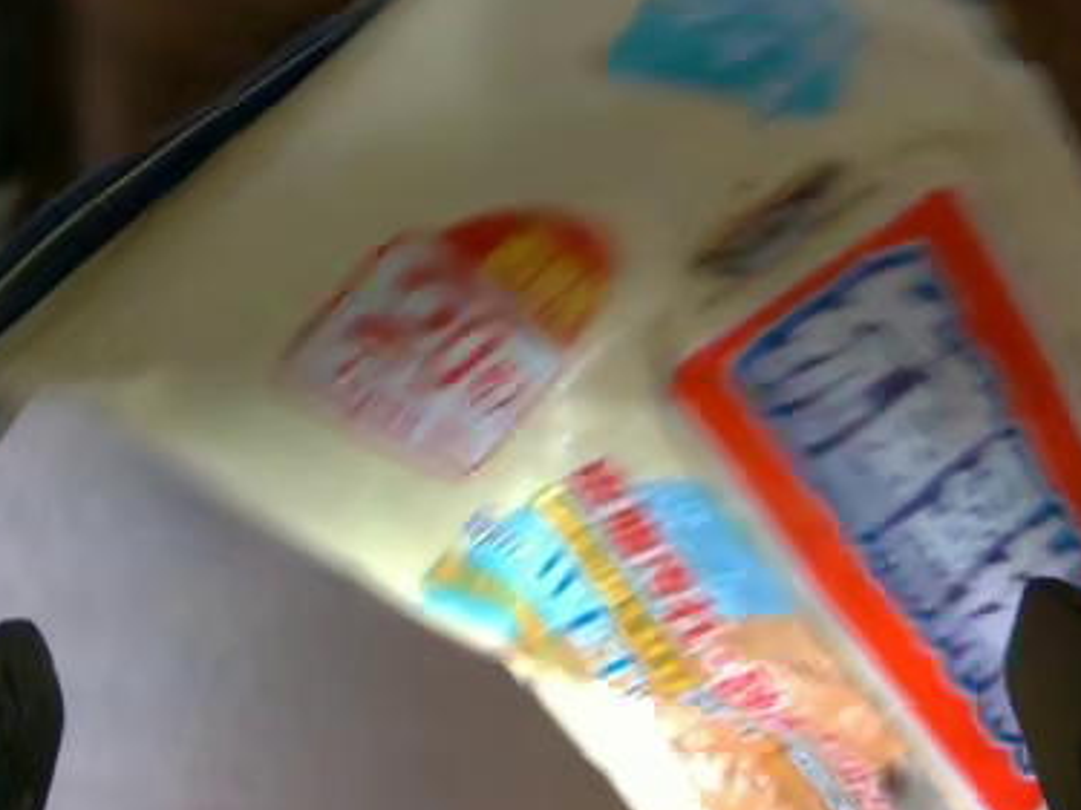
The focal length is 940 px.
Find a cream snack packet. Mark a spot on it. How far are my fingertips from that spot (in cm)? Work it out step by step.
Where the fingertips would meet: at (505, 688), depth ≈ 9.5 cm
Cream snack packet: at (626, 318), depth ≈ 11.4 cm
Ahead = object depth - fingertip depth = 11.4 - 9.5 = 1.9 cm
Right of the fingertips ≈ 1.5 cm
Down from the fingertips ≈ -3.8 cm
Distance = √(ahead² + right² + down²) = √(1.9² + 1.5² + (-3.8)²) = 4.5 cm
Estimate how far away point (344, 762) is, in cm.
16.1
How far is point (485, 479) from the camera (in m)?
0.122
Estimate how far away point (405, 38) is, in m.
0.096
